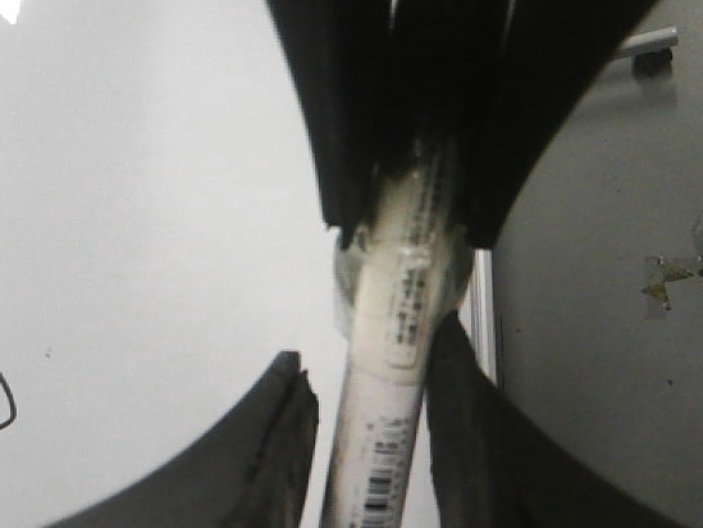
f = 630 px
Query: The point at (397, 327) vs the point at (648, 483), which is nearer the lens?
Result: point at (397, 327)
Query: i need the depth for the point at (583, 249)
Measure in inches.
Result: 43.3
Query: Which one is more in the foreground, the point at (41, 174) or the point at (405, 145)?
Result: point at (405, 145)
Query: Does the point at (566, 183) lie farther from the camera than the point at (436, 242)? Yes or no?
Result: Yes.
